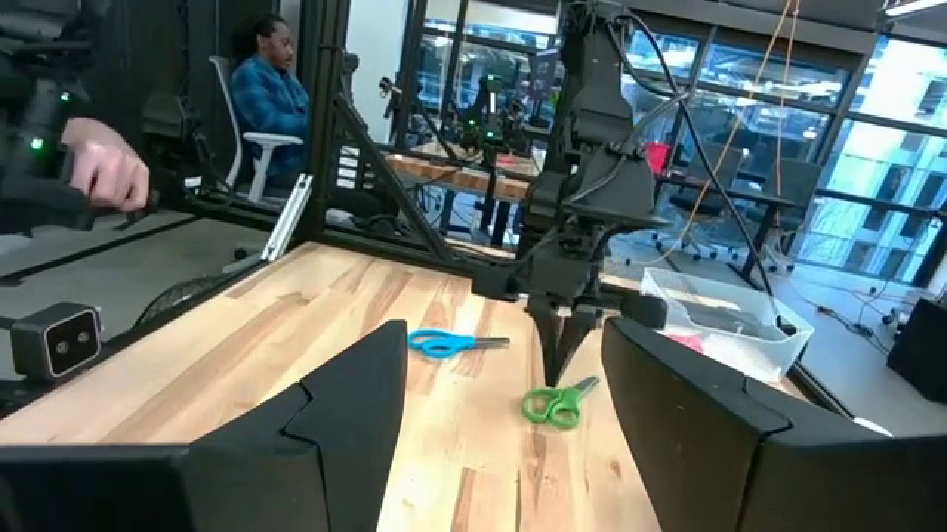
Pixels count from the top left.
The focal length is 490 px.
Quick check: does the blue scissors at [435, 342] need to move right to match the stationary gripper's horizontal position? (yes/no) Yes
Tell me: which way should the gripper move sideways to avoid the green scissors at [551, 405], left or right? Left
